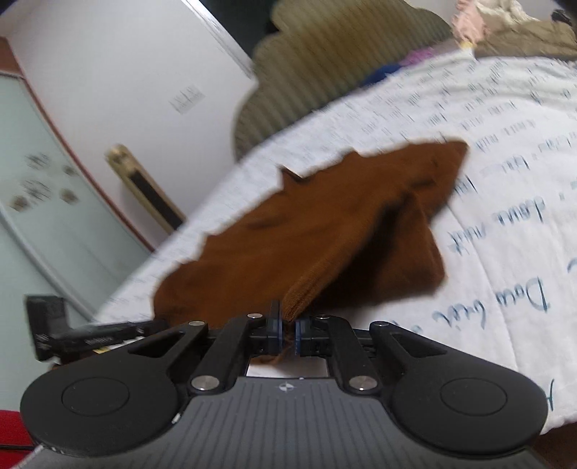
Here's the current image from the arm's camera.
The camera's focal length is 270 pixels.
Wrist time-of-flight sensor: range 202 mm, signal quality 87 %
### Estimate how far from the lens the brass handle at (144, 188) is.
around 122.6 centimeters

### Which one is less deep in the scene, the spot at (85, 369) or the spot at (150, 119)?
the spot at (85, 369)

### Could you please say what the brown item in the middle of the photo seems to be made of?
It seems to be made of soft fabric.

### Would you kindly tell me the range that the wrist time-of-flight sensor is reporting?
The sensor is reporting a range of 202 mm.

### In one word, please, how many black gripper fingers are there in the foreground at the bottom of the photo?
Two

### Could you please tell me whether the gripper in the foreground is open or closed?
Closed on the brown item

